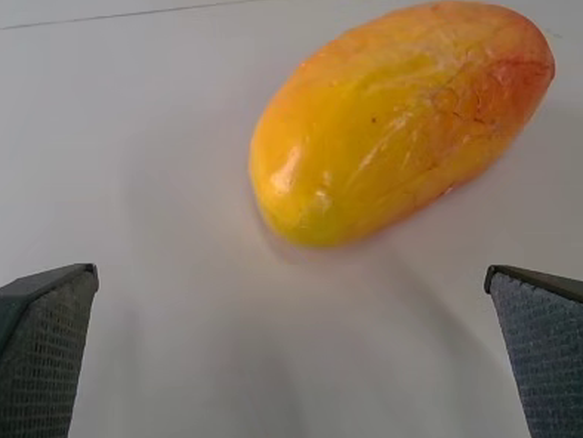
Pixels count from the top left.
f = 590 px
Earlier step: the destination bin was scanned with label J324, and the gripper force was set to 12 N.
Distance of the mango located at (404, 120) from the lens, in cm? A rough figure will do.
Approximately 14 cm
What's the distance from my viewpoint to point (89, 196), in cm? A rough figure will do.
Approximately 16 cm
Work out how far point (358, 265) is from the camera's viewpoint. (Unit: cm) A rough figure will do.
Approximately 15 cm
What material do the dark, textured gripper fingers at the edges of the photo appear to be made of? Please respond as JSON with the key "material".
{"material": "rubber or a rubber-like plastic"}
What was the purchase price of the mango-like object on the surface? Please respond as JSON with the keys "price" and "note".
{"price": null, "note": "The price cannot be determined from the photo."}
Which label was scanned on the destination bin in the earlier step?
The label scanned on the destination bin was J324.
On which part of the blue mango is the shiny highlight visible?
The mango is not blue; it is yellow and orange with a reddish end, and shiny highlights are visible towards its lower-left end.
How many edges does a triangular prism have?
Nine edges
